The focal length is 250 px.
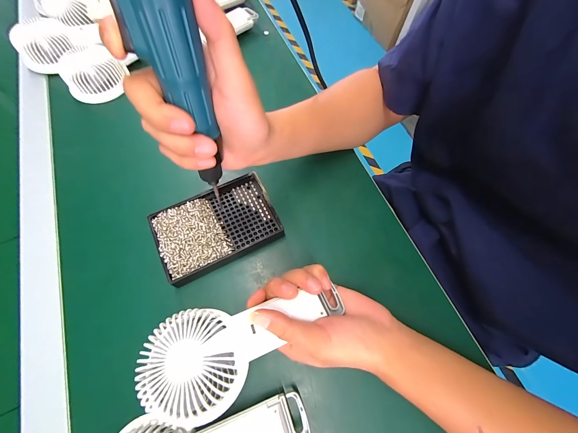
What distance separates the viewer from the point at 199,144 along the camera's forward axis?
181 mm

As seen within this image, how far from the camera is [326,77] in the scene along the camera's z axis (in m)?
2.339

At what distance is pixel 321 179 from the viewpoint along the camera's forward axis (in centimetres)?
33.9

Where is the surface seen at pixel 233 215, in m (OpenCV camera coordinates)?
(-0.067, -0.001, 0.300)

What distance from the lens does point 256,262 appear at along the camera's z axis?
0.294 m

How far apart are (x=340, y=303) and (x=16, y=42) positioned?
0.587 m

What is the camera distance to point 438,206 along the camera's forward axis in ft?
1.164

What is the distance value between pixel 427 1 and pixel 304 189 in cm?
119.8

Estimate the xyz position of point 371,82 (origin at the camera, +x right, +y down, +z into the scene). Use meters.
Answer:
(0.107, -0.175, 0.319)

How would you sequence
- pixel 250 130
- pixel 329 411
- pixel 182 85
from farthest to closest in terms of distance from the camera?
pixel 329 411
pixel 250 130
pixel 182 85

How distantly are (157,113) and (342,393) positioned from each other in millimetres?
306

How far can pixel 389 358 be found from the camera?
20.0cm

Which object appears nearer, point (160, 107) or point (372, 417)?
point (160, 107)

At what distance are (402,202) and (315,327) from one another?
266 mm

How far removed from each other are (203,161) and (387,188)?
302 mm

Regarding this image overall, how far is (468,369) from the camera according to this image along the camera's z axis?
0.218 meters

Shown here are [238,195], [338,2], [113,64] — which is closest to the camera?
[238,195]

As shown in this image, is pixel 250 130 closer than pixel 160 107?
No

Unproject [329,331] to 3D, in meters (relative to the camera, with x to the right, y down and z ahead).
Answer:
(0.033, 0.093, 0.198)

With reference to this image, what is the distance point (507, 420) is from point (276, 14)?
222.6 cm

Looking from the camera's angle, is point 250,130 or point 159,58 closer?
point 159,58

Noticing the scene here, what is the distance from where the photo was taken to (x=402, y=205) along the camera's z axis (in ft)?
1.258

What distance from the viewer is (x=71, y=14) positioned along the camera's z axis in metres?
0.399
